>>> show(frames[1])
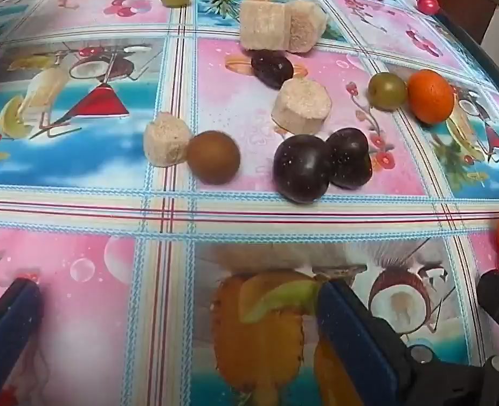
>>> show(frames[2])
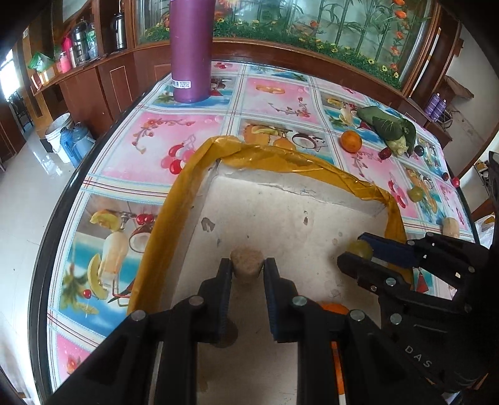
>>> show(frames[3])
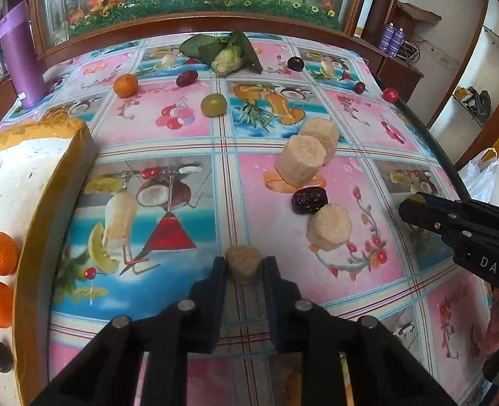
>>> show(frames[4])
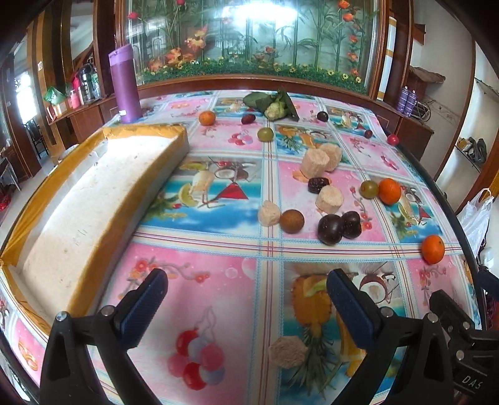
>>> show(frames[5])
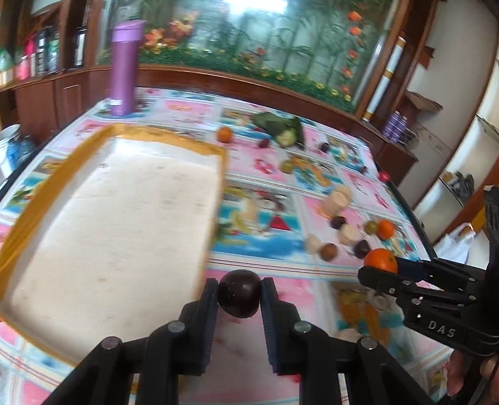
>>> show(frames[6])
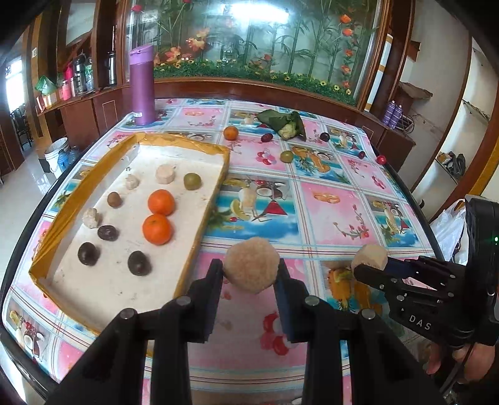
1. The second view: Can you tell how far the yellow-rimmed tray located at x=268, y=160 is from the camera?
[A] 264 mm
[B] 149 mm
[B] 149 mm
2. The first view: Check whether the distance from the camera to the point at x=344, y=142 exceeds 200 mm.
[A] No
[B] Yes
[A] No
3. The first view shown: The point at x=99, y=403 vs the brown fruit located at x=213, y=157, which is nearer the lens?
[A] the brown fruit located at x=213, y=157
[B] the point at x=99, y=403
[B] the point at x=99, y=403
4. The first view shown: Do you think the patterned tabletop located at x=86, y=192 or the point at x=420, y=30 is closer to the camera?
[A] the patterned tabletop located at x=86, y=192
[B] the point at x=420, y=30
[A] the patterned tabletop located at x=86, y=192
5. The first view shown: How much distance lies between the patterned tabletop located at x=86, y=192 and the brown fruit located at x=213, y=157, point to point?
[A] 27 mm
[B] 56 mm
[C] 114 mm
[B] 56 mm
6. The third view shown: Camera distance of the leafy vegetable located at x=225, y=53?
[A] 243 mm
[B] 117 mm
[A] 243 mm
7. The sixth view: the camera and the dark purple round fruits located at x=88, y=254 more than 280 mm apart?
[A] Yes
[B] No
[B] No
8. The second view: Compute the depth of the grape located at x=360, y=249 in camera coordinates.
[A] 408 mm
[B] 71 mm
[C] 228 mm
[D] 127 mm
[D] 127 mm
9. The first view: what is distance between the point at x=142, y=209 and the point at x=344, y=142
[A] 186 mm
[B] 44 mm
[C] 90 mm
[C] 90 mm
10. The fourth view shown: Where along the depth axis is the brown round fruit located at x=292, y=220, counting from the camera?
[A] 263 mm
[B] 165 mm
[B] 165 mm
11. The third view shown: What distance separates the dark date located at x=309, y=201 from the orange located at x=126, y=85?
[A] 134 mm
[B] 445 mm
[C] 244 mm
[C] 244 mm
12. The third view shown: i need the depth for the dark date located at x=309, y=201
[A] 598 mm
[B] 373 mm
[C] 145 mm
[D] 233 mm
[C] 145 mm
